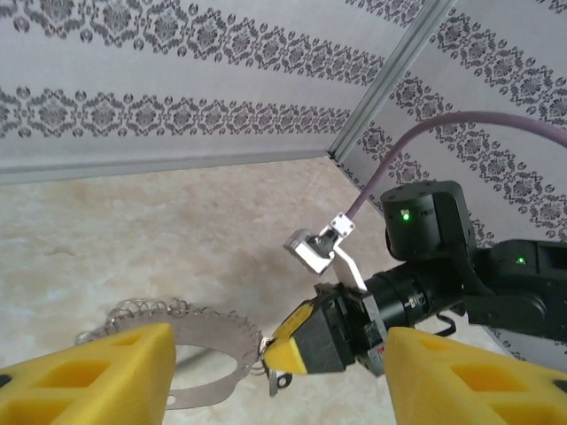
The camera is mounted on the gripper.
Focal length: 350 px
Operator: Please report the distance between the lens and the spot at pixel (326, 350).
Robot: ~30 cm
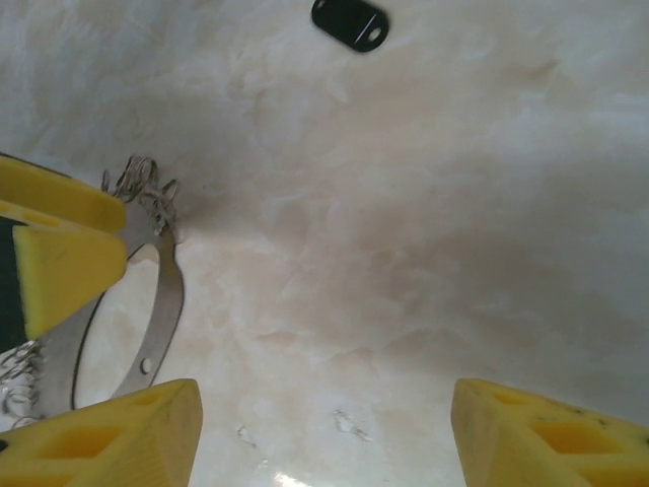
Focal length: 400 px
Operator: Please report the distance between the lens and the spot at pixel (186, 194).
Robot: ~23 cm
